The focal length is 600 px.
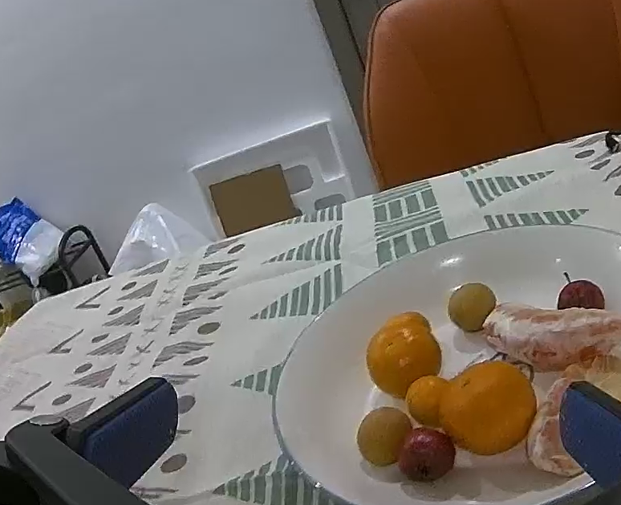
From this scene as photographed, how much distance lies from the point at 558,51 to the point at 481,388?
645mm

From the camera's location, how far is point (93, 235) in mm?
2025

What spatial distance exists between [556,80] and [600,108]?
0.237 ft

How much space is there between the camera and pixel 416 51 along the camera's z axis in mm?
731

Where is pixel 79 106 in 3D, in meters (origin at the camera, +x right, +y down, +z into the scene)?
(-0.761, -0.469, 1.820)

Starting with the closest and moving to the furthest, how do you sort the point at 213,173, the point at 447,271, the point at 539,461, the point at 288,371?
the point at 539,461 → the point at 288,371 → the point at 447,271 → the point at 213,173

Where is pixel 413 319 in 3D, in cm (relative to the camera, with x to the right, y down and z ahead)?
(5.3, 3.5, 30.7)

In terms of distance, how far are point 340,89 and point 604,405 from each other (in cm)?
167.9

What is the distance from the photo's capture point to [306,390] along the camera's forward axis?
301 mm

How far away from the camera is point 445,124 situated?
73.1 cm

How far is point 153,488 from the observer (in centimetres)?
31.6

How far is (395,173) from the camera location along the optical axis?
71.4 cm

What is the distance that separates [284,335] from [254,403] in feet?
0.22

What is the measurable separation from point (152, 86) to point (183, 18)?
0.777ft

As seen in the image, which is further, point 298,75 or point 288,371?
point 298,75

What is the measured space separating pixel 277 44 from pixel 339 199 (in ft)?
1.65

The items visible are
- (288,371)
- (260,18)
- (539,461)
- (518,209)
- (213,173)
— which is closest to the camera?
(539,461)

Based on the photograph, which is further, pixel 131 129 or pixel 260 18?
pixel 131 129

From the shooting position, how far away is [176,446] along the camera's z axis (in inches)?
13.55

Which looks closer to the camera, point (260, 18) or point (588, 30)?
point (588, 30)

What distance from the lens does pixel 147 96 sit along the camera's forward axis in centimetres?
178.5

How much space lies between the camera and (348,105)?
172.3 cm

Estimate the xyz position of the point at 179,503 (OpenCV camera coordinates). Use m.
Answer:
(-0.073, 0.135, 0.298)
